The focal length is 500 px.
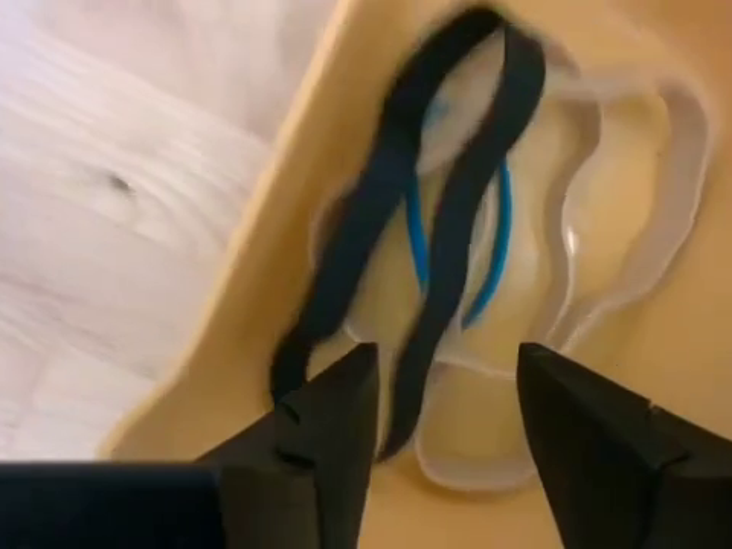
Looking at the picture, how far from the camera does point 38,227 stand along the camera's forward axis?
0.546 ft

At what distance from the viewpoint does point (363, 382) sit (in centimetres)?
8.4

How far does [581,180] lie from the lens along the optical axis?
0.538ft

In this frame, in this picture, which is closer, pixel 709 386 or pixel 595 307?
pixel 709 386

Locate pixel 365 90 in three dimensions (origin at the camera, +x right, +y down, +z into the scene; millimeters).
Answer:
(0, -59, 159)

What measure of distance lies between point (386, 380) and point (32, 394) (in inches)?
4.80

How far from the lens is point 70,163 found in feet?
0.535

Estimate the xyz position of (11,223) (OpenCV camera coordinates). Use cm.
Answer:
(-11.4, -1.6, 16.6)

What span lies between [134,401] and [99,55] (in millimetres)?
114

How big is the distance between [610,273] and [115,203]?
17.0cm

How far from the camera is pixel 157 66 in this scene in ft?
0.520

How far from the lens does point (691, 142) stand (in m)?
0.156

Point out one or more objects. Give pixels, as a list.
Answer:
- black rubber band (427,199)

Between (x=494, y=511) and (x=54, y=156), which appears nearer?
(x=54, y=156)

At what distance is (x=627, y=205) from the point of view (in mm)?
166

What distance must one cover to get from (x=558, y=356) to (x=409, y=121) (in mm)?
93

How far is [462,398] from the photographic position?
17.7 cm

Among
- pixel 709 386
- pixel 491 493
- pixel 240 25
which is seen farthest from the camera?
pixel 491 493
